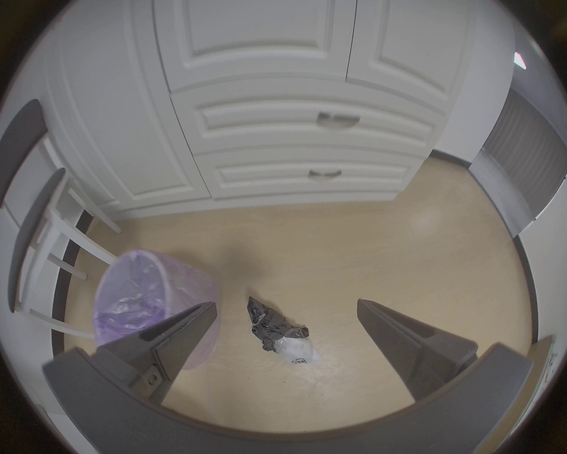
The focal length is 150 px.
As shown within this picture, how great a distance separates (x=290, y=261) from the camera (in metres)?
0.49

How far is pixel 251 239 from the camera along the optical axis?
529 mm

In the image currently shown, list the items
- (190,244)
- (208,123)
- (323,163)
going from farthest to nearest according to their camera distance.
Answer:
1. (190,244)
2. (323,163)
3. (208,123)

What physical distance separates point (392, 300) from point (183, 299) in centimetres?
57.0

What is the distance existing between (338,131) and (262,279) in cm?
47.8

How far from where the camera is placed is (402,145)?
14.99 inches

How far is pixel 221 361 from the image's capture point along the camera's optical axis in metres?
0.32

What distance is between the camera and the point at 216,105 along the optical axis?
27.4 centimetres

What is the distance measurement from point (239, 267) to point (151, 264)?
27.9 cm

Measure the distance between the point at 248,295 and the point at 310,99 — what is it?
0.54 meters

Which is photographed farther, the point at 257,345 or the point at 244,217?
the point at 244,217

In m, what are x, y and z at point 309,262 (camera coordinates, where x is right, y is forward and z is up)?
(0.086, 0.485, -0.111)

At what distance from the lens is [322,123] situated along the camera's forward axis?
0.34 m

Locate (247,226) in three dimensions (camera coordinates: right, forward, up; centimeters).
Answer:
(-13.0, 55.8, 0.3)

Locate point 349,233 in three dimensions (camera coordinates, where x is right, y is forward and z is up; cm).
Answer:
(24.8, 54.2, -2.3)

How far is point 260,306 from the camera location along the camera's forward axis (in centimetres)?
32.9

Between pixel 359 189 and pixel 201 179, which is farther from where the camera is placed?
pixel 359 189

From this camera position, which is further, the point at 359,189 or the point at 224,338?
the point at 359,189

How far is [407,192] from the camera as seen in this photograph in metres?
0.69

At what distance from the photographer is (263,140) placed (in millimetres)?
368

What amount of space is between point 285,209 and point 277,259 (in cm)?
21.1

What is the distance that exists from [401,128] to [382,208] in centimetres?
36.6

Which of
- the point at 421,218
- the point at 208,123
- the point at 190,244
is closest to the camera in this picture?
the point at 208,123
